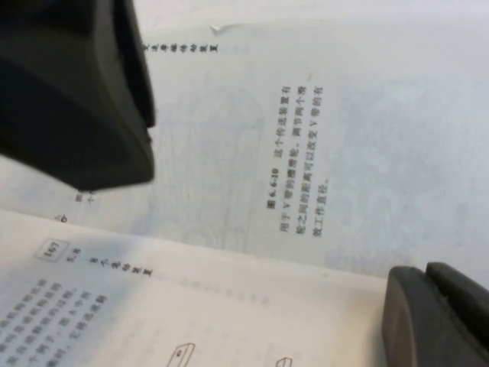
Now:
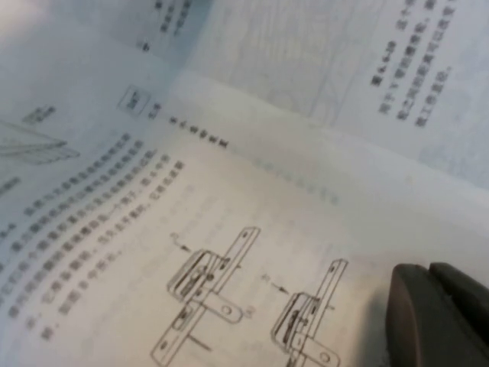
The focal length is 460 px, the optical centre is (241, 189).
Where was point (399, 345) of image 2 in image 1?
on the gripper
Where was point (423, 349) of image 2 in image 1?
on the gripper
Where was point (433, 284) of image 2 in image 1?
on the gripper
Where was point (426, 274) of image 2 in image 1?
on the gripper
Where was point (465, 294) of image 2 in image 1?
on the gripper
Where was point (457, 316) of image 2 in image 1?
on the gripper
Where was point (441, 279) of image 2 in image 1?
on the gripper
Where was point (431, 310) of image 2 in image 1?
on the gripper
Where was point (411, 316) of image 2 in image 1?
on the gripper
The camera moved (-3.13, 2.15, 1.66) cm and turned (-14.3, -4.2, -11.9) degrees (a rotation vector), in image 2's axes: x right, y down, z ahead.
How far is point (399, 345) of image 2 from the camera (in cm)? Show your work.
Same point in image 1: it moves with the camera, so can't triangulate
Estimated depth ~ 10.3 cm
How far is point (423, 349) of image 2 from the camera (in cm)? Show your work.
Same point in image 1: it moves with the camera, so can't triangulate
Estimated depth ~ 7.7 cm
